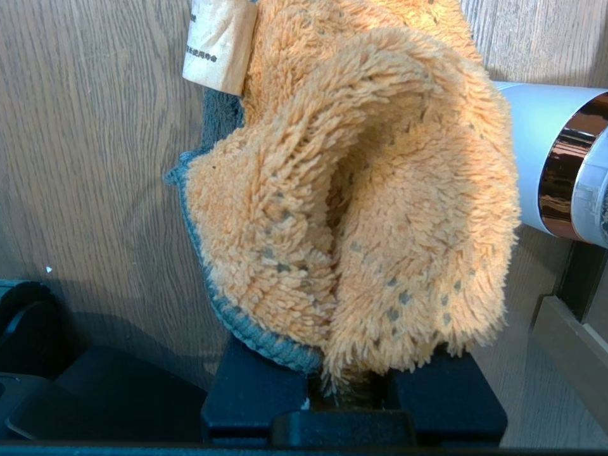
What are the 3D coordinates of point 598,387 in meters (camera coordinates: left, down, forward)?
(-0.282, 0.153, 0.386)

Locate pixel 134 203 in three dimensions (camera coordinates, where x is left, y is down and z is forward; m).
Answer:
(0.183, -0.026, 0.429)

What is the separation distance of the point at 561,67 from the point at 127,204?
45.4cm

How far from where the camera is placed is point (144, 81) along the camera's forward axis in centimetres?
37.9

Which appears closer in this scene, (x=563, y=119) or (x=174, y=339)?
(x=563, y=119)

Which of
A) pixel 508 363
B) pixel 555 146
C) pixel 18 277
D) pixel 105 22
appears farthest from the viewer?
pixel 508 363

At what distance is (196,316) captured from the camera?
1.602 feet

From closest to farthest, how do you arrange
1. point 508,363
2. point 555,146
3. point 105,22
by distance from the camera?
point 555,146 < point 105,22 < point 508,363

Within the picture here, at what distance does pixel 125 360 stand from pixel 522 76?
1.671ft

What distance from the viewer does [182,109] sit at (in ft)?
1.280

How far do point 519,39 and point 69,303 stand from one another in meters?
0.563

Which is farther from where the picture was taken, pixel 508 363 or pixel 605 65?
pixel 508 363

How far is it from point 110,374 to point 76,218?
17.3 centimetres

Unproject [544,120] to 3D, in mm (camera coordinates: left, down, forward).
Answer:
(-116, -52, 195)

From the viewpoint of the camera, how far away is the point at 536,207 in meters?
0.205

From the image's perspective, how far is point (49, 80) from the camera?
0.378 meters

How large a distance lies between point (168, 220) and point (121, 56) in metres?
0.167

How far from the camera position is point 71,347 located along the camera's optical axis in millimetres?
504

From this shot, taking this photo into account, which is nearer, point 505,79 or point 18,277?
point 505,79

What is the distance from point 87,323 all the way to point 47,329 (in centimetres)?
4.8

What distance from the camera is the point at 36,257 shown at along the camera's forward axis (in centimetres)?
45.7

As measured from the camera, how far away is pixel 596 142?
17.4 cm

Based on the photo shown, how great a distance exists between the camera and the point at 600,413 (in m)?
0.383
